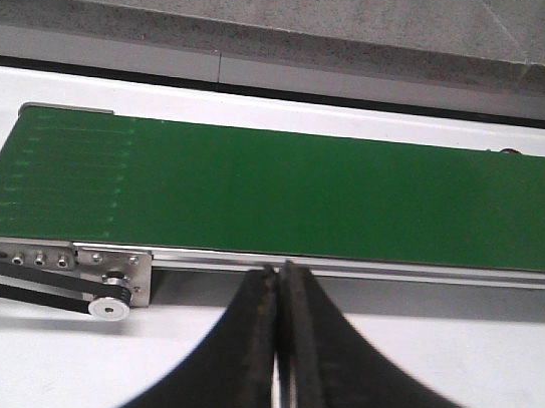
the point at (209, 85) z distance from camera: 61.8 cm
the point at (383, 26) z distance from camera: 60.3 cm
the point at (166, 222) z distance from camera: 36.5 cm
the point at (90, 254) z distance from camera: 34.2 cm
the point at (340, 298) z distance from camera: 43.0 cm
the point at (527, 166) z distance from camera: 48.1 cm
